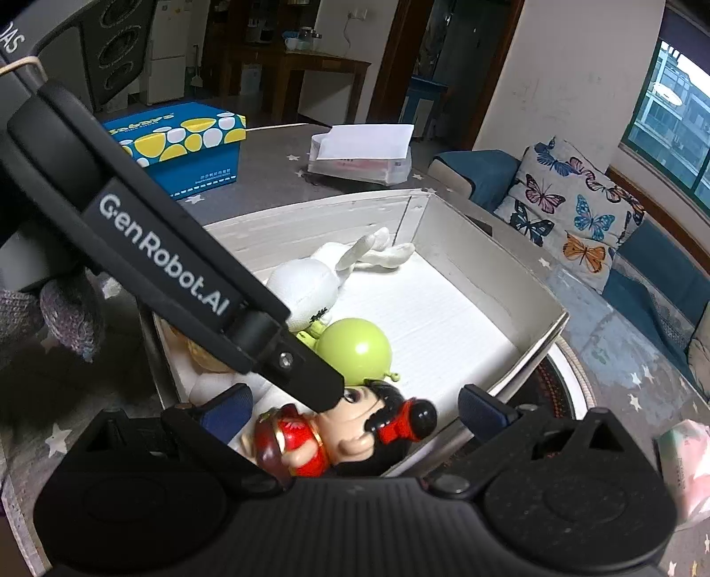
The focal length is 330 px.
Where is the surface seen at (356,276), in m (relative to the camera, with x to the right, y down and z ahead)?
(0.001, -0.029, 0.313)

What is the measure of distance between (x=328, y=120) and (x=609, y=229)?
228.2 cm

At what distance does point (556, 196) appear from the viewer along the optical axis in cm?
125.4

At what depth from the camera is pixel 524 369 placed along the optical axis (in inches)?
7.53

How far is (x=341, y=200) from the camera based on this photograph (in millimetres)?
276

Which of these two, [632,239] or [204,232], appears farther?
[632,239]

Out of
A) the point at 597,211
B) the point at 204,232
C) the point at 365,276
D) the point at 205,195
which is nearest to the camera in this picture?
the point at 204,232

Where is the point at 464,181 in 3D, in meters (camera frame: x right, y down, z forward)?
(0.412, -0.470, 1.128)

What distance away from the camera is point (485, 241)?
298 millimetres

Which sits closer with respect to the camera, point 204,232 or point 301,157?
point 204,232

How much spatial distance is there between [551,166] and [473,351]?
1473 millimetres

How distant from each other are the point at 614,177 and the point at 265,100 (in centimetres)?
327.6

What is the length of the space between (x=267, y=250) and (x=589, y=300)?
18.16 inches

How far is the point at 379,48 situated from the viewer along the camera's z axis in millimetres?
1879

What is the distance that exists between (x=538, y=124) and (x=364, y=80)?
1.348 meters

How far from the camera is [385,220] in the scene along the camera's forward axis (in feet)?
1.052

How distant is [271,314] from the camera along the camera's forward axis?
2.94 inches

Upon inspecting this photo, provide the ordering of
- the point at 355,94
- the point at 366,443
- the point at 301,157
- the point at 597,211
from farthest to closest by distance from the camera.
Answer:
the point at 355,94 → the point at 597,211 → the point at 301,157 → the point at 366,443

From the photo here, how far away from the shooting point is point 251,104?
2940mm

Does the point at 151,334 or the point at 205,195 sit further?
the point at 205,195

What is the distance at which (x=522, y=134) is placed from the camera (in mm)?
1573

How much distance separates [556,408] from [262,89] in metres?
4.162

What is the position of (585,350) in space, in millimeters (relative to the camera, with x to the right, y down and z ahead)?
(282, 53, 328)
